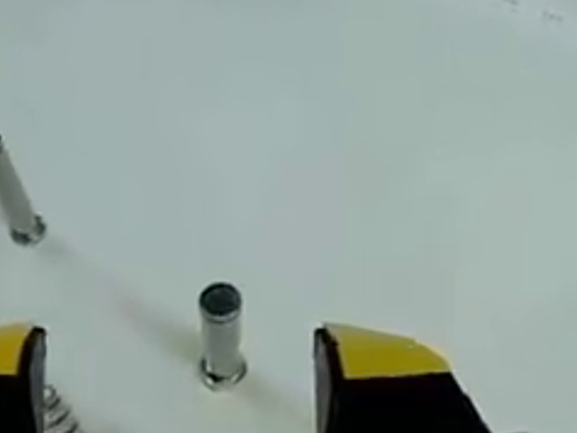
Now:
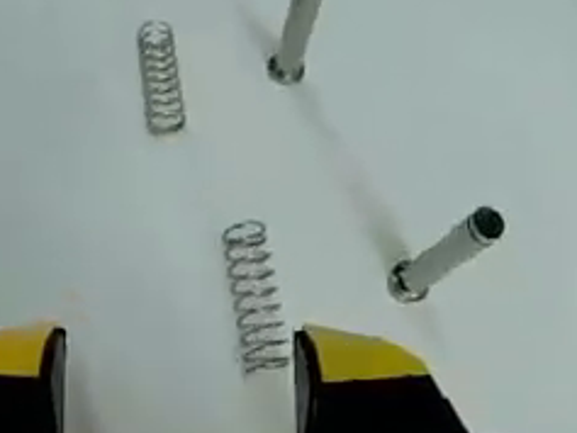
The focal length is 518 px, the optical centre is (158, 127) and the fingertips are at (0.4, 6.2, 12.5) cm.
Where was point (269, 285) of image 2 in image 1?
out of view
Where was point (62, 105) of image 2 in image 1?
out of view
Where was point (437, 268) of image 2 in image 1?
[229, 350]
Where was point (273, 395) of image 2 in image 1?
out of view
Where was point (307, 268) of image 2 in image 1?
[118, 399]
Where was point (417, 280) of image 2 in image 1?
[226, 364]
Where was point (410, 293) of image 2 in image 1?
[227, 377]
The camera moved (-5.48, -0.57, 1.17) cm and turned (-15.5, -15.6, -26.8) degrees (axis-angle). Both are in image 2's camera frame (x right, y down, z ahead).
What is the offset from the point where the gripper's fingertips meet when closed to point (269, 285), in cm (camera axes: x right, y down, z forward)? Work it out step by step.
Match in image 1: out of view, so can't triangulate
Depth by eye: about 16.9 cm
Right of the camera: about 3.8 cm
Down from the camera: about 5.4 cm
Offset = (right, down, depth) - fingertips = (3.8, 5.4, 16.9) - (0.4, 6.2, 12.5) = (3.4, -0.8, 4.4) cm
Would the fingertips close on that exact spot? no
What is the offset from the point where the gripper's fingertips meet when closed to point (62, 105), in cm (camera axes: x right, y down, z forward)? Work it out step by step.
Match in image 1: out of view, so can't triangulate
Depth by eye: about 21.3 cm
Right of the camera = (x - centre x) * depth / focal length = (62 - 158) * 21.3 / 518 = -3.9 cm
Down from the camera = (y - centre y) * depth / focal length = (105 - 127) * 21.3 / 518 = -0.9 cm
Offset = (right, down, depth) - fingertips = (-3.9, -0.9, 21.3) - (0.4, 6.2, 12.5) = (-4.3, -7.1, 8.8) cm
Would the fingertips close on that exact spot? no
